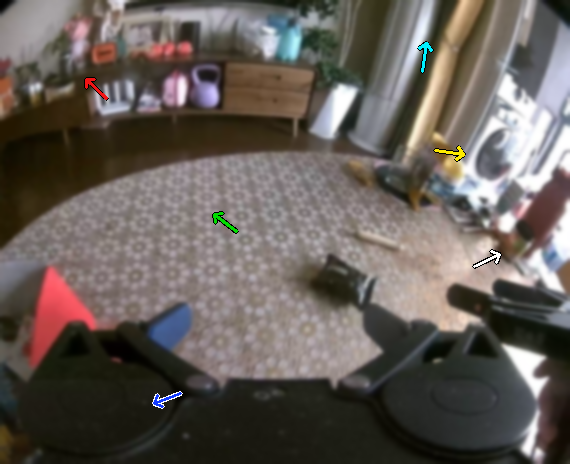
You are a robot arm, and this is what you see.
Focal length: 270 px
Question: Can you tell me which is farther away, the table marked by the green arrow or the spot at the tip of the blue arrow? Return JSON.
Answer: {"result": "table marked by the green arrow"}

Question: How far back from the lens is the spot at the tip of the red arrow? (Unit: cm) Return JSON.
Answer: {"result_cm": 105.7}

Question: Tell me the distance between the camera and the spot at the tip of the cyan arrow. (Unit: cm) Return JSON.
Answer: {"result_cm": 102.8}

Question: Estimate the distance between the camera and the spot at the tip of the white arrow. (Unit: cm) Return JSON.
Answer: {"result_cm": 44.1}

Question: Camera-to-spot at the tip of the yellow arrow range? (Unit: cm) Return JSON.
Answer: {"result_cm": 127.9}

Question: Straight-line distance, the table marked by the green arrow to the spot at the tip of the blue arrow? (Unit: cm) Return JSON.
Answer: {"result_cm": 34.2}

